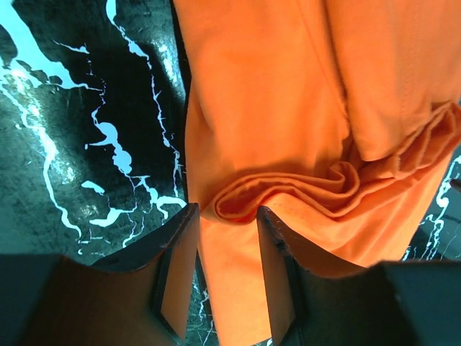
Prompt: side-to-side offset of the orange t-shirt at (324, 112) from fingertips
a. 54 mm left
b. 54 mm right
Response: b

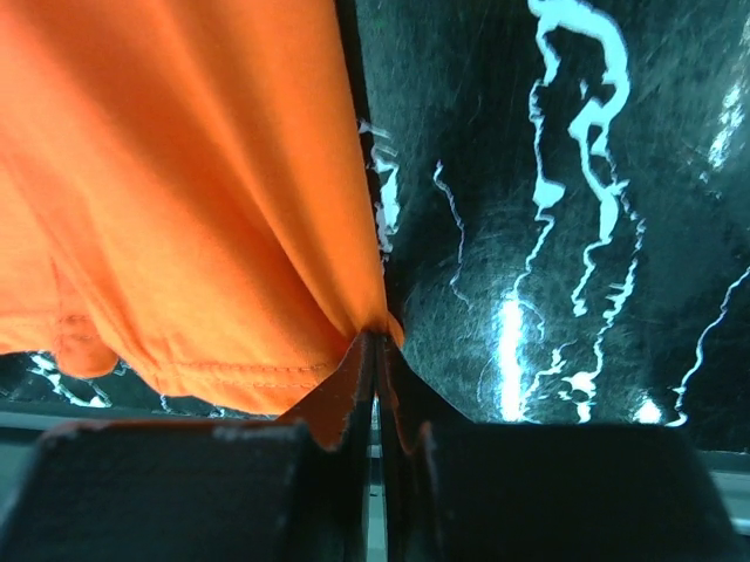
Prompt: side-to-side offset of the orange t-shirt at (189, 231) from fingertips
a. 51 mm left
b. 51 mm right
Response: a

